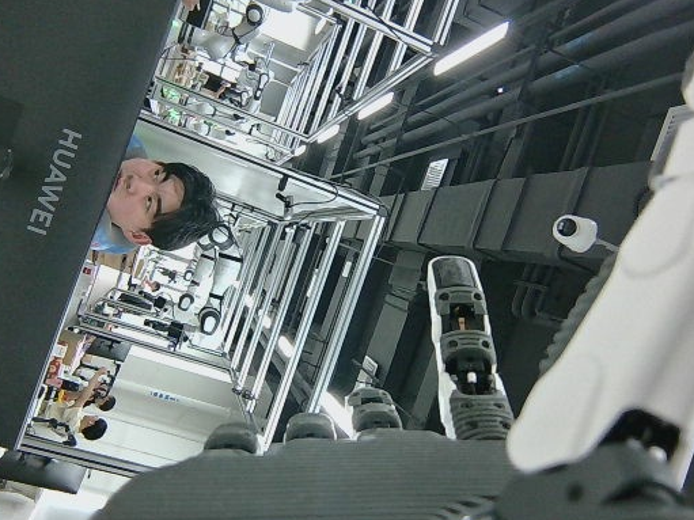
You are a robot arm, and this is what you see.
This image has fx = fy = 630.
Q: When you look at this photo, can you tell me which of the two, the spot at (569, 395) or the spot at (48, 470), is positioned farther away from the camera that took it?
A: spot at (48, 470)
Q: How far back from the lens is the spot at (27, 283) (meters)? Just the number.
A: 0.609
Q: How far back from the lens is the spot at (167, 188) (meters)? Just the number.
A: 1.236
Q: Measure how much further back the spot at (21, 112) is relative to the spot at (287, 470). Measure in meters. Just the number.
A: 0.429
